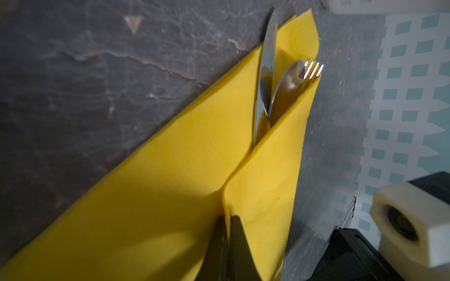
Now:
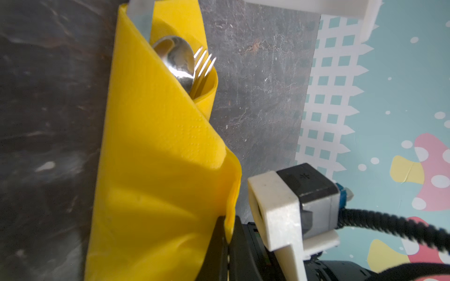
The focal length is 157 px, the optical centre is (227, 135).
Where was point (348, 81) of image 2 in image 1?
[432, 70]
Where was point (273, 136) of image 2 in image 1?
[343, 139]
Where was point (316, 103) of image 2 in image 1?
[385, 99]
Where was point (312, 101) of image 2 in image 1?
[379, 97]
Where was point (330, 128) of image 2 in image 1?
[407, 127]
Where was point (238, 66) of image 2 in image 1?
[322, 73]
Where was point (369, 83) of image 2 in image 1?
out of view
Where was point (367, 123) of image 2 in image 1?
out of view
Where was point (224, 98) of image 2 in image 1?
[312, 105]
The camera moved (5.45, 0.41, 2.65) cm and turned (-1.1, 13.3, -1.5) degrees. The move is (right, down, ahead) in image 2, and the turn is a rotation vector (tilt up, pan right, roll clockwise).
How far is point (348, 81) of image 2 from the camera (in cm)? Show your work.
Match in image 1: (432, 70)
Lens distortion: small
Without the rotation = (432, 70) rotated by (1.1, -13.3, 1.5) degrees = (357, 85)
Parallax in x = 357 - 348 = 9 px, too small to triangulate
Depth by eye ≈ 51.6 cm
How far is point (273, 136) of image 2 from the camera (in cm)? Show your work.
Match in image 1: (343, 139)
Lens distortion: small
Without the rotation = (343, 139) rotated by (1.1, -13.3, 1.5) degrees = (294, 138)
Parallax in x = 294 - 273 = 21 px
Pixels from centre = 294 - 227 = 67 px
Depth = (focal length * move right - pixels from centre * move ahead) / parallax = (157 * 5.45 - 67 * 2.65) / 21 = (855.65 - 177.55) / 21 = 678.1 / 21 = 32.3 cm
